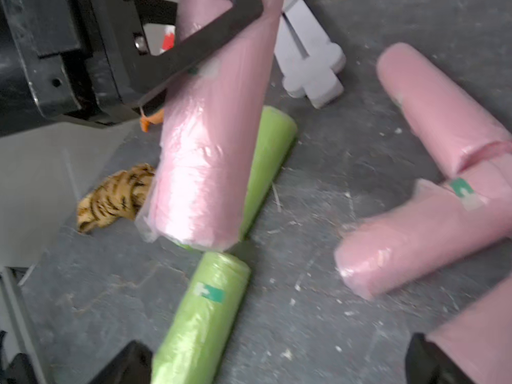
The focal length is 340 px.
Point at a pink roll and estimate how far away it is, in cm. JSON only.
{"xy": [459, 131], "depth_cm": 26.5}
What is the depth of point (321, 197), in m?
0.35
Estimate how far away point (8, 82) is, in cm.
13.4
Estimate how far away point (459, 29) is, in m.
0.37
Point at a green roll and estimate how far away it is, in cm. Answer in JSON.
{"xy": [189, 354], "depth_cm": 28.8}
